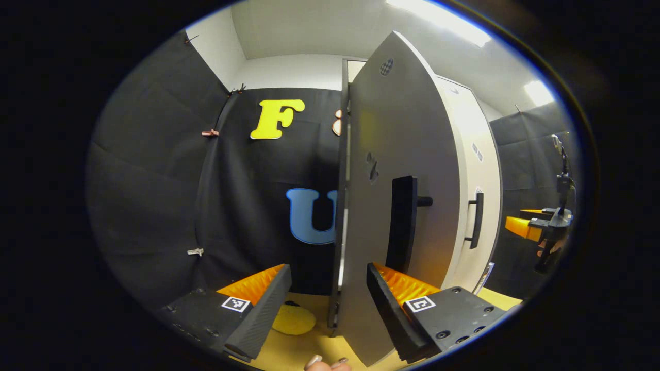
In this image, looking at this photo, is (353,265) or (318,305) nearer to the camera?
(353,265)

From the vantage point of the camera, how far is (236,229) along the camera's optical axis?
2.419 ft

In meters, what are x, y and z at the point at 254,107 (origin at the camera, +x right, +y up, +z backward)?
(-0.449, 0.554, -0.816)

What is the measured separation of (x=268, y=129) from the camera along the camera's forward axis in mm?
824

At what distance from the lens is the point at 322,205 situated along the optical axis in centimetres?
84.1

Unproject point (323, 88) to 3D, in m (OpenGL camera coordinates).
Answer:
(-0.034, 0.762, -0.924)

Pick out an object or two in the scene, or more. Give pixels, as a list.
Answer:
- wooden tabletop (289, 353)

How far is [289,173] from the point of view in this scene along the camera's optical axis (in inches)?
32.58

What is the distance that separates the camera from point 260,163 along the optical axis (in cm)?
79.9

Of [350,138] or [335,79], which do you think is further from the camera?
[335,79]

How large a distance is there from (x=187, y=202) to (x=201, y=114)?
0.52 meters

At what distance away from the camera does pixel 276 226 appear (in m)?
0.80

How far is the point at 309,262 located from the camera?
31.84 inches

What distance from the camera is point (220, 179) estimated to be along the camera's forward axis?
2.392 ft

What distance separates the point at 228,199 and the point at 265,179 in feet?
0.75

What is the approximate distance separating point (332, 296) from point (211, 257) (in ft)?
2.31

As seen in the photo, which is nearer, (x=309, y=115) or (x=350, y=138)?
(x=350, y=138)

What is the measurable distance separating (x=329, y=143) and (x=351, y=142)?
540 millimetres
